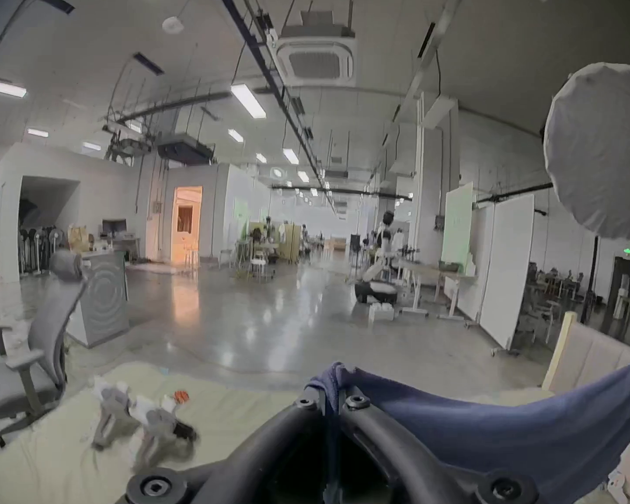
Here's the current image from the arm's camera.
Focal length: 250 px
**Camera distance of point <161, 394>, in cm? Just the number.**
68.2

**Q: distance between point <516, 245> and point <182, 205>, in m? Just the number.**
7.552

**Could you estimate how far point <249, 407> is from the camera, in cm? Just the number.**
70.7

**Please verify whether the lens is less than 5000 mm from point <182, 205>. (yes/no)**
no

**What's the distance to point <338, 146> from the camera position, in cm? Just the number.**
784.9

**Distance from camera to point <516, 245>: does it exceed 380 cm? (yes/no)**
no

